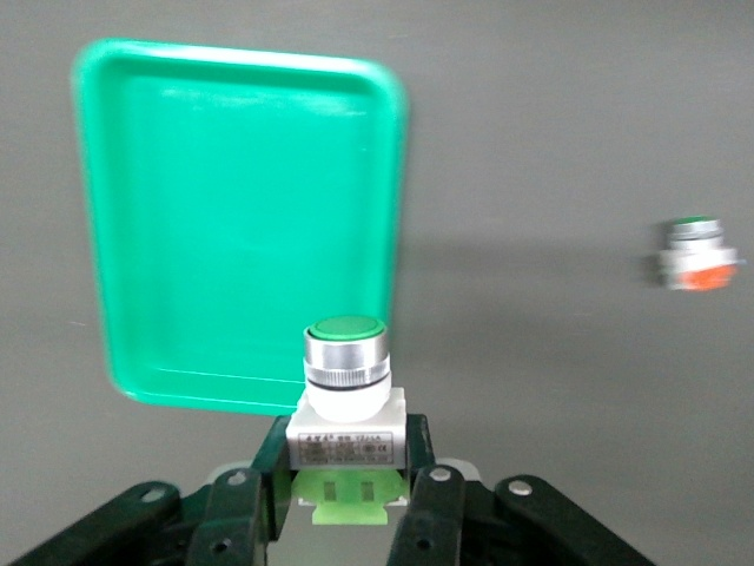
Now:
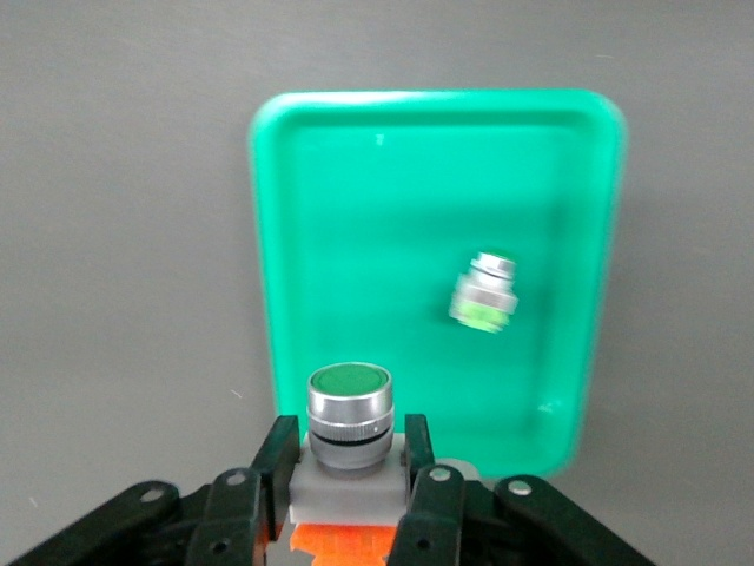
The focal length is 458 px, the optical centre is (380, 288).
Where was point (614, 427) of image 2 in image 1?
[422, 379]
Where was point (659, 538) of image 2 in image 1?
hidden
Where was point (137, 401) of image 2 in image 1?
out of view
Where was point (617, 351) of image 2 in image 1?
[420, 307]
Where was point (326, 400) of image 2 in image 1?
moved
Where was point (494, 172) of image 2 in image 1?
[302, 130]
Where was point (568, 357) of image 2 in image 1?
[365, 304]
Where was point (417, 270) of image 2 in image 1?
[237, 215]
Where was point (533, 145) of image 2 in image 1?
[335, 109]
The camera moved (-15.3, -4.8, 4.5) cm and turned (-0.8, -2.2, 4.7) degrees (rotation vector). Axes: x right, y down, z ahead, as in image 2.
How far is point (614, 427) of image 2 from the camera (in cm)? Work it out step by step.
Same point in image 1: (422, 379)
Lens distortion: small
Corrected for the turn = (422, 379) rotated by (0.8, 2.2, -4.7) degrees = (447, 368)
Shift in x = 447 − 614 = -167 px
Pixels from centre = 447 − 380 = 67 px
Depth = (focal length × move right − pixels from centre × move ahead) / shift = (458 × (-15.3) − 67 × 4.5) / (-167) = (-7007.4 − 301.5) / (-167) = -7308.9 / (-167) = 43.8 cm
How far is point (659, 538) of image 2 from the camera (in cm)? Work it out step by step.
Same point in image 1: hidden, so can't triangulate
Depth ≈ 47.3 cm
